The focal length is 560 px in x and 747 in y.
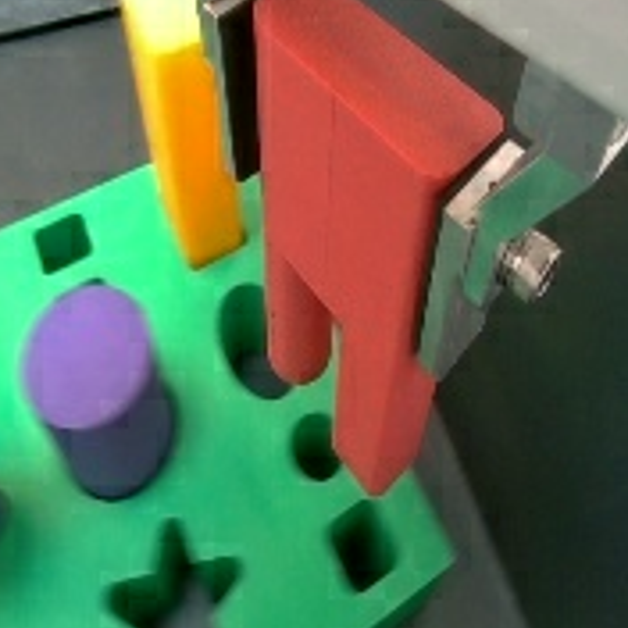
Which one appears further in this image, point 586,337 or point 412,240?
point 586,337

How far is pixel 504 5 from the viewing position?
74mm

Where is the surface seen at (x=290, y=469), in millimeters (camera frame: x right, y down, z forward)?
(-10, 53, 252)

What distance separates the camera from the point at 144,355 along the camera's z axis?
0.22 metres

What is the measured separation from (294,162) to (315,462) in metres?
0.17

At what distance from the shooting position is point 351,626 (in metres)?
0.22

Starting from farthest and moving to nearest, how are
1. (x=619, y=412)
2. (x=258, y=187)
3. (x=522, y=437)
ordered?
1. (x=258, y=187)
2. (x=522, y=437)
3. (x=619, y=412)

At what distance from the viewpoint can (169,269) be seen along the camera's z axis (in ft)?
0.98

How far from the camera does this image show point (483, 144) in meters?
0.11

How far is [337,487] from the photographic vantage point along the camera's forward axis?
249mm

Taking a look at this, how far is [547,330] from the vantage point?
25.4 centimetres

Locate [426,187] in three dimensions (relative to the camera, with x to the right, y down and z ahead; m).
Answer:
(0.021, -0.018, 0.107)

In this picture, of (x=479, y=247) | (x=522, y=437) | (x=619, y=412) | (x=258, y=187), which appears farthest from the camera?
(x=258, y=187)

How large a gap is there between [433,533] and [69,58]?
390 mm

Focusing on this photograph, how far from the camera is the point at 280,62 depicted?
0.13 meters

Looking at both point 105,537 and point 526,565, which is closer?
point 105,537

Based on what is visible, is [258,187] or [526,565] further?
[258,187]

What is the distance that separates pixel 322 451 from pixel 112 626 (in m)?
0.12

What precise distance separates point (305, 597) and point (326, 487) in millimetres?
38

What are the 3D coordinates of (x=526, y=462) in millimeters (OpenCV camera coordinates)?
(104, 54, 269)

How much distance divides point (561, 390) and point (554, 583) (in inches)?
2.74

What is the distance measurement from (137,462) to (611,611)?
0.678ft

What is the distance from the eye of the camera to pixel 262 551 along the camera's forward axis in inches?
9.25
